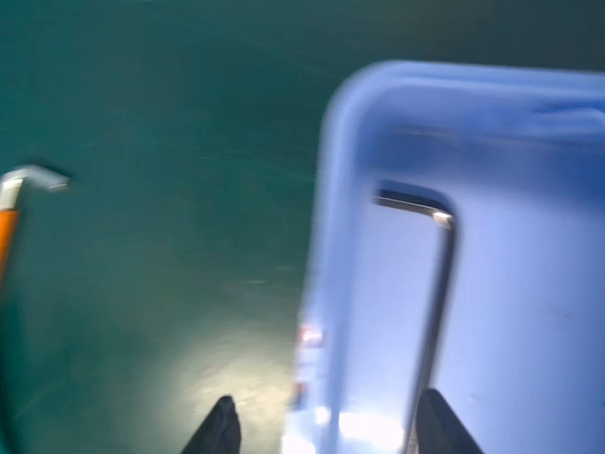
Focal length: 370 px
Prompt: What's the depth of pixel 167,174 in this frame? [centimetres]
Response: Around 22.1 centimetres.

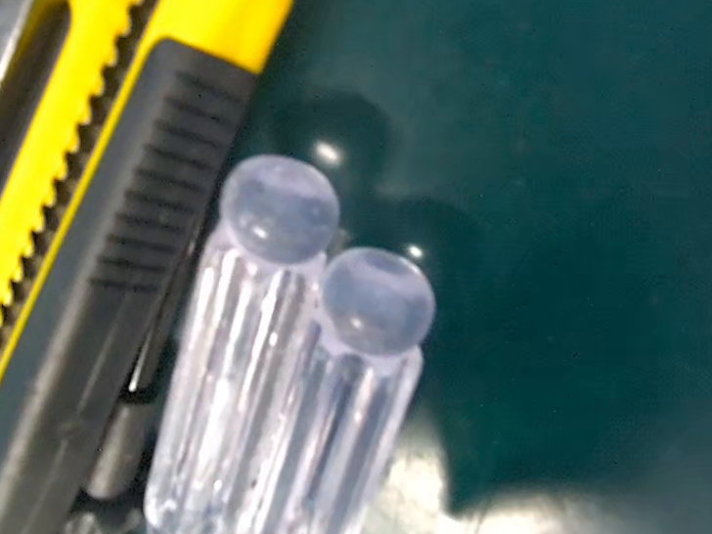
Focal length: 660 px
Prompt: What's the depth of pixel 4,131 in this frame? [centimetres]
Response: Around 8.3 centimetres.

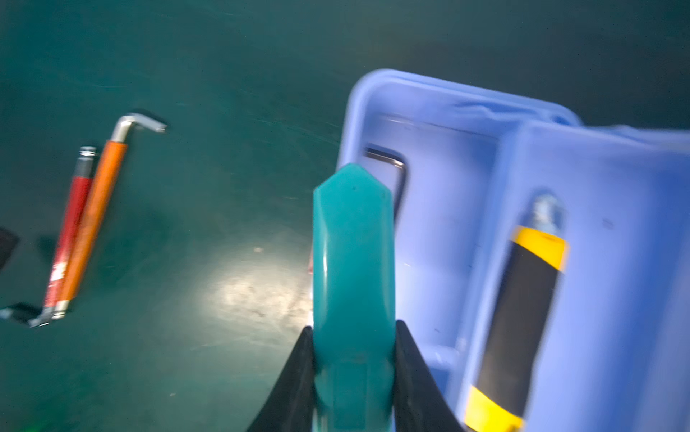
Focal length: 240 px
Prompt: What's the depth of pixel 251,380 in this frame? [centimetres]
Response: Around 24.8 centimetres.

